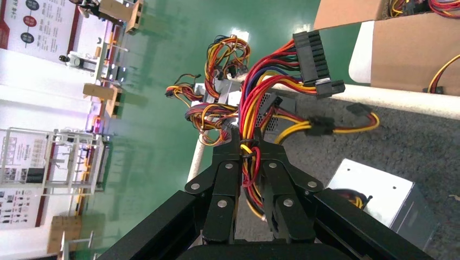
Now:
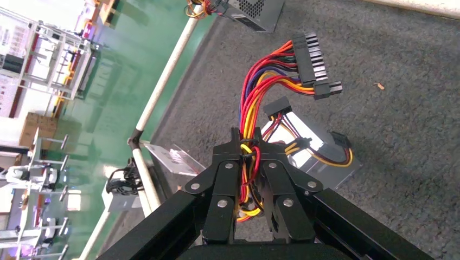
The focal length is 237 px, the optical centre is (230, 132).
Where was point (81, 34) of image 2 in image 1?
[92, 131]
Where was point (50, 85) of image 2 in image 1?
[71, 185]
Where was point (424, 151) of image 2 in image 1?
out of view
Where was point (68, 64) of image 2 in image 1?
[84, 161]
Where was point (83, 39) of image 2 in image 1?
[95, 134]
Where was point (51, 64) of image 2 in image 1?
[69, 166]
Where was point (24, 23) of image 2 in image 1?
[42, 135]
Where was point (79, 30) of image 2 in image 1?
[90, 127]
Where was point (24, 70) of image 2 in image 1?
[46, 178]
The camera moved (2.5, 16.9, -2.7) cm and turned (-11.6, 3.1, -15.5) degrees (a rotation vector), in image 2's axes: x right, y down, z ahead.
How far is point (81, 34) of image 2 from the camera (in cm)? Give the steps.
In image 1: (92, 131)
Lens distortion: small
Without the rotation = (92, 131) rotated by (11.6, -3.1, 15.5) degrees = (81, 40)
Disparity in y = 40 - 34 = 6 px, too small to triangulate
Estimated depth ≈ 665.1 cm
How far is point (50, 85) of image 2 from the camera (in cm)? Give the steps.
In image 1: (71, 185)
Lens distortion: small
Without the rotation = (71, 185) rotated by (11.6, -3.1, 15.5) degrees = (51, 91)
Disparity in y = 91 - 85 = 6 px, too small to triangulate
Estimated depth ≈ 657.1 cm
